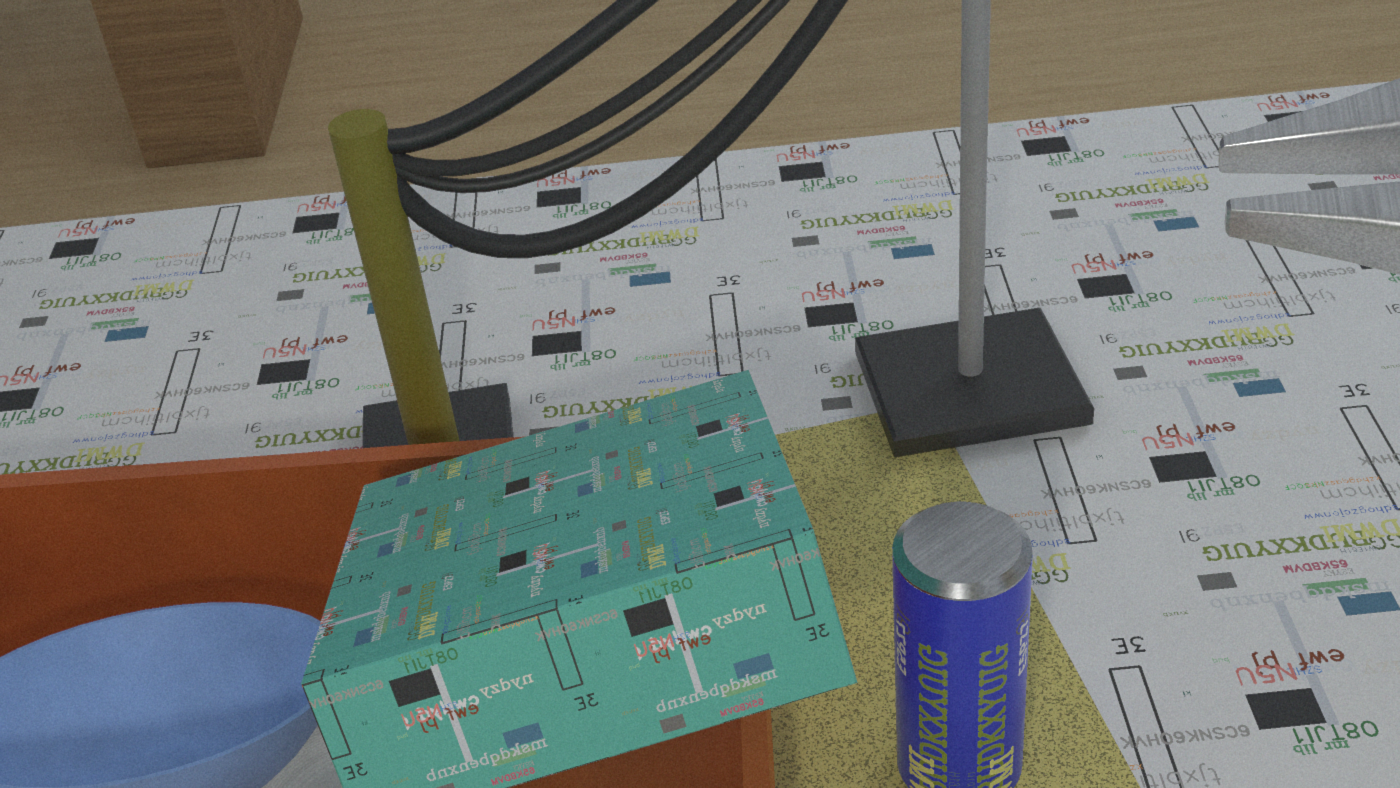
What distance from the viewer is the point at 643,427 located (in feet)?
2.36

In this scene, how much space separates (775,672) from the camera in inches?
22.80

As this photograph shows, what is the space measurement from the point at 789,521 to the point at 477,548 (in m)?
0.13

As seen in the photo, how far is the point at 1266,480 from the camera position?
85.6cm

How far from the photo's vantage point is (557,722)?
57.8 cm

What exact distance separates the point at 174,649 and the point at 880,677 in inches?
12.63

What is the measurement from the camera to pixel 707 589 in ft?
1.86

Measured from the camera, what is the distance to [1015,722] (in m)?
0.69

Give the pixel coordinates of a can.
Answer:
(961, 646)

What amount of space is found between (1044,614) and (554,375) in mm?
322

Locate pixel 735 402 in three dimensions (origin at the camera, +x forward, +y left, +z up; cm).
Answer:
(71.6, -1.5, -0.4)

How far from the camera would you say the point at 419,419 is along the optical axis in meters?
0.87

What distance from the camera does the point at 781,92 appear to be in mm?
2831

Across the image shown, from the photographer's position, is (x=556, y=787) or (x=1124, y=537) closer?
(x=556, y=787)

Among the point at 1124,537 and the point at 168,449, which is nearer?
the point at 1124,537

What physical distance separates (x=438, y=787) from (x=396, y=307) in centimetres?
30.8

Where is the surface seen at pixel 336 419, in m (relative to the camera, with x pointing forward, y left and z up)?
(0.960, 0.204, -0.014)

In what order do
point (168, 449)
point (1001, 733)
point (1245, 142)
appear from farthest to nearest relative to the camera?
point (168, 449) → point (1001, 733) → point (1245, 142)
